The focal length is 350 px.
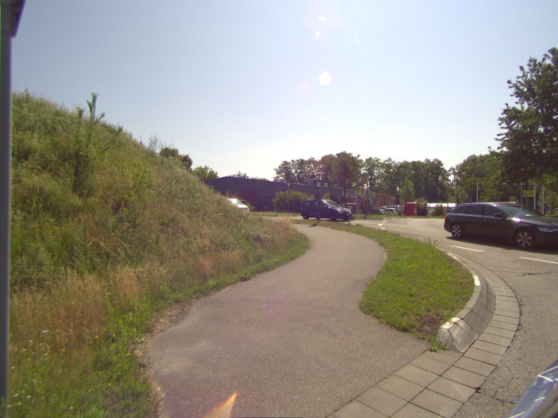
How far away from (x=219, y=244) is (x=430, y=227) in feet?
44.3

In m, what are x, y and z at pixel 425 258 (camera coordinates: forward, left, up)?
(8.42, -3.52, -1.14)

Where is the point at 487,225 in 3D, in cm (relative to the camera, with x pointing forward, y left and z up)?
(1291, -766, -60)

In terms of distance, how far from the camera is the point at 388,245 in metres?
10.9

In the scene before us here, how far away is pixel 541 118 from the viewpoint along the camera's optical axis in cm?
2203

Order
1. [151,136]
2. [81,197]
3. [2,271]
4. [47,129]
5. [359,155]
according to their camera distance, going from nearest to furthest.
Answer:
[2,271] < [81,197] < [47,129] < [151,136] < [359,155]

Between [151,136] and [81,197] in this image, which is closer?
[81,197]

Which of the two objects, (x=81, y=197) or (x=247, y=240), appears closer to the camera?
(x=81, y=197)

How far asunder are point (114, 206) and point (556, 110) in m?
23.6

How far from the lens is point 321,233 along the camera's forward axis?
53.7ft

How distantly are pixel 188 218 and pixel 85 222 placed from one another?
12.1 ft

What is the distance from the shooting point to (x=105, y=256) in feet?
23.0

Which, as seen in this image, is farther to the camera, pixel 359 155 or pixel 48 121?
pixel 359 155

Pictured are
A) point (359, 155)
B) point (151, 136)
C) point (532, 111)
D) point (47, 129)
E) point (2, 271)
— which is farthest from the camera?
point (359, 155)

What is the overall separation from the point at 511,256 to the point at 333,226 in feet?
33.3

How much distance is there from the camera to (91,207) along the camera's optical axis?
8315 millimetres

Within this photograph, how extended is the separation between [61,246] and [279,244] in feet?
20.8

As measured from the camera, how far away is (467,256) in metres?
9.90

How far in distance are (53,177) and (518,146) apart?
23469 mm

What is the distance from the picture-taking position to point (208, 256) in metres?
7.98

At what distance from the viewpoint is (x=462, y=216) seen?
1421 centimetres

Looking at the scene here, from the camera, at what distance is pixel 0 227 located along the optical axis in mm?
6220

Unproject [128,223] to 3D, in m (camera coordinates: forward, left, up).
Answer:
(8.45, 3.72, -0.34)
